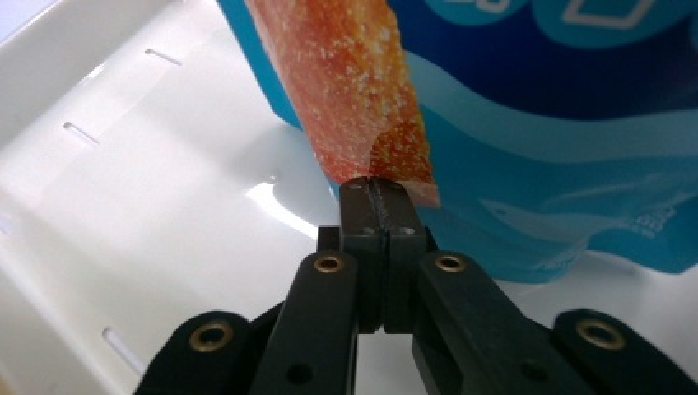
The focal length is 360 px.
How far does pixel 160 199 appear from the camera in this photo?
0.545ft

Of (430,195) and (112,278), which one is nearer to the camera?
(430,195)

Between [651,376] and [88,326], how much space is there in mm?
176

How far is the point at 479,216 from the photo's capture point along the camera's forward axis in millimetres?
85

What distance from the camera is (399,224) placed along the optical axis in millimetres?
78

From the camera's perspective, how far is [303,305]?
0.061 metres

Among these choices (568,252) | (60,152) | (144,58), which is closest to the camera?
(568,252)

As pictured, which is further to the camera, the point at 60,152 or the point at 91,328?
the point at 60,152

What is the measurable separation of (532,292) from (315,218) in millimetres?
83

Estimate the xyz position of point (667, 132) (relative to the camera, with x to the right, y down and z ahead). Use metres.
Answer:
(0.047, -0.010, 0.053)

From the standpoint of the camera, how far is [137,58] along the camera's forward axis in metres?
0.221

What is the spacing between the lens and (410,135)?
0.079 metres

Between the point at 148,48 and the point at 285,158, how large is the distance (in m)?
0.136

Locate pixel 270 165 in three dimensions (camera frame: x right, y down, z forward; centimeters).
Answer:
(-3.6, -1.5, 16.5)

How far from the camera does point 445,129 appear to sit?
0.233 feet

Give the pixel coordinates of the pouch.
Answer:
[354, 91]

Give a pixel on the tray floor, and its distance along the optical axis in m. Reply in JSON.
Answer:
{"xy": [124, 204], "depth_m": 0.168}

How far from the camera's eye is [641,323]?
11.1 cm

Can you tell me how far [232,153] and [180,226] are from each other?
1.62 inches
